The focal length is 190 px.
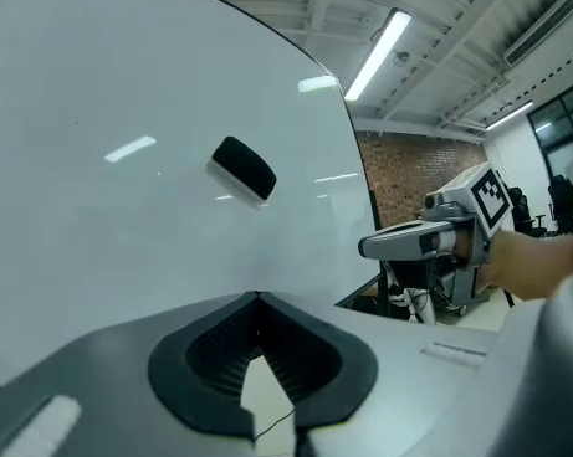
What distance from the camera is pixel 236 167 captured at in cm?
27.2

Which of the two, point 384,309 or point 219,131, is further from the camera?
point 384,309

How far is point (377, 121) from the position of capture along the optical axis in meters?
3.27

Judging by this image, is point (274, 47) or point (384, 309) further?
point (384, 309)

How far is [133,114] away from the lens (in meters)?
0.18

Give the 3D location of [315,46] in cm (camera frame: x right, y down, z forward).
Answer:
(41.9, -210.0, 161.4)

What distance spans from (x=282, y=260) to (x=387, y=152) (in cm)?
372.2

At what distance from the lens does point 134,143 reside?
0.18 meters

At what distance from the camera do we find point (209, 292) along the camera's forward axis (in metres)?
0.24

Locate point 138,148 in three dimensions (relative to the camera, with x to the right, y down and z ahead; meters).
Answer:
(-0.193, -0.103, 0.186)

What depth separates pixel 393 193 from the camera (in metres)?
3.09

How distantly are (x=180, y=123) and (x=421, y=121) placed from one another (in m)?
5.17

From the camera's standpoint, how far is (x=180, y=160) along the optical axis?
228 millimetres

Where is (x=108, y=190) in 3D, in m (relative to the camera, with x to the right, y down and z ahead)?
(-0.208, -0.039, 0.160)

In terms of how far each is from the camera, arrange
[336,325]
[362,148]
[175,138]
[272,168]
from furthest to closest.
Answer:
[362,148]
[272,168]
[175,138]
[336,325]

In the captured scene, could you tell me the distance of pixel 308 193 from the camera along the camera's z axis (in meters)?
0.43

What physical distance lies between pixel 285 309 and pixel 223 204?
217 mm

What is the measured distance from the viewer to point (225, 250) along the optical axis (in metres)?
0.27

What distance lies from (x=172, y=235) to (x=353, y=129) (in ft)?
2.68

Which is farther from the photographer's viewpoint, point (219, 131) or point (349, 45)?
point (349, 45)

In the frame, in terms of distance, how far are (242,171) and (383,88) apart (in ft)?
12.23

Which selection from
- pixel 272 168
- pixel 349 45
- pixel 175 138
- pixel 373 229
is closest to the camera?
pixel 175 138

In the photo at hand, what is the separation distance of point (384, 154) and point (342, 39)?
7.084 feet
